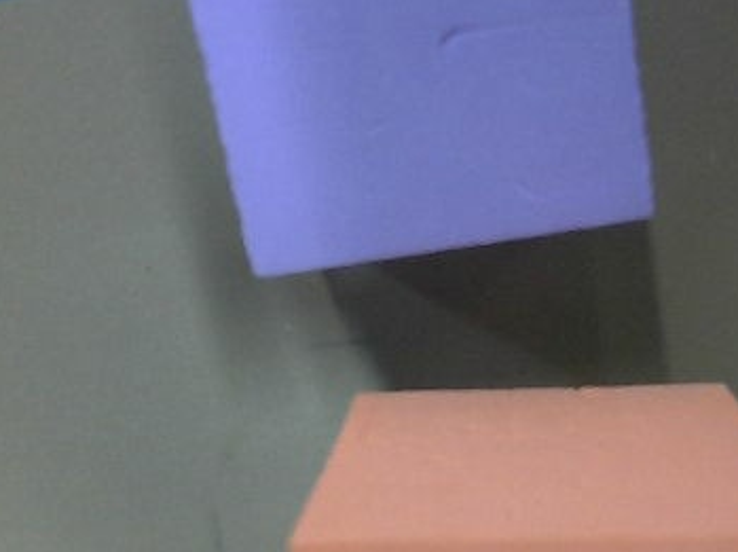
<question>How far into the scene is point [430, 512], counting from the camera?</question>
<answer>Roughly 11.6 centimetres</answer>
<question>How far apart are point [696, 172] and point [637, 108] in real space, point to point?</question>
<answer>Roughly 6.8 centimetres</answer>
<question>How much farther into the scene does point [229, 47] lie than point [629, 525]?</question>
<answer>Roughly 3.3 centimetres</answer>
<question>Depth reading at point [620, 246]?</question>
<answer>Roughly 20.4 centimetres</answer>
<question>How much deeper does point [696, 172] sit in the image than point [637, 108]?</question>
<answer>Roughly 6.1 centimetres</answer>
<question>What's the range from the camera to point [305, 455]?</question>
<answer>Roughly 21.7 centimetres</answer>
